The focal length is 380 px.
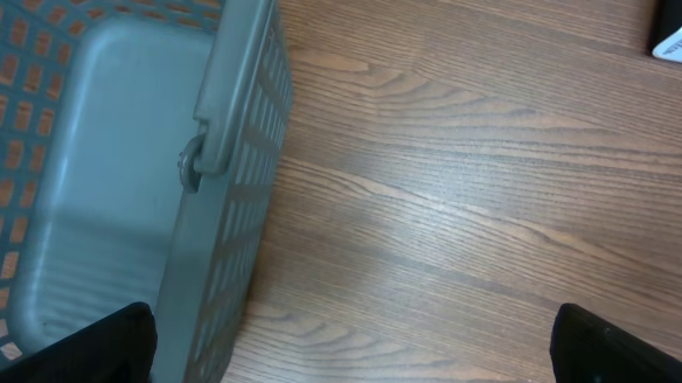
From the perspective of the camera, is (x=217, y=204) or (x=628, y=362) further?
(x=217, y=204)

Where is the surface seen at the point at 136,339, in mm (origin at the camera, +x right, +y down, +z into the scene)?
(-48, 35, 89)

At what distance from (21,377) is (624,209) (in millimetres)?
488

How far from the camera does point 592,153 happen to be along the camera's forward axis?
0.40 m

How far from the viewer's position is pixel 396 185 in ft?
1.34

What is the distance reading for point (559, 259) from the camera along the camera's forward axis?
0.40 meters

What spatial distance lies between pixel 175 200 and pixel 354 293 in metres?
0.22

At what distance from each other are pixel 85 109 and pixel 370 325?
0.39m

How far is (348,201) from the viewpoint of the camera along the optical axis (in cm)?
41.2

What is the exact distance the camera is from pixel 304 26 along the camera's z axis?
1.382 ft

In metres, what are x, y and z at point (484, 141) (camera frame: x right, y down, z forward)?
(0.155, -0.054, 0.407)

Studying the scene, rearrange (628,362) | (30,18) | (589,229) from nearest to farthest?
(628,362) < (30,18) < (589,229)

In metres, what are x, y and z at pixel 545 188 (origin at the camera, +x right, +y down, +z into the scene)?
(0.220, -0.003, 0.402)

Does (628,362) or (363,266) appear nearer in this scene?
(628,362)

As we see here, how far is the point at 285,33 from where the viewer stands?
1.381 ft

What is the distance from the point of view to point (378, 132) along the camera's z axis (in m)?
0.41

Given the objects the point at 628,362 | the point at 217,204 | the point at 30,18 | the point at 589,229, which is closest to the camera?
the point at 628,362

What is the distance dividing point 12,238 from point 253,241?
0.816 ft

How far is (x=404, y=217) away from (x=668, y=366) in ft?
1.14

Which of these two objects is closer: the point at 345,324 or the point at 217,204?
the point at 217,204

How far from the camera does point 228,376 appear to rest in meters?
0.41

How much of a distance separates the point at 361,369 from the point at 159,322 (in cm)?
31.4

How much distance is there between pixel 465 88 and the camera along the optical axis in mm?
410
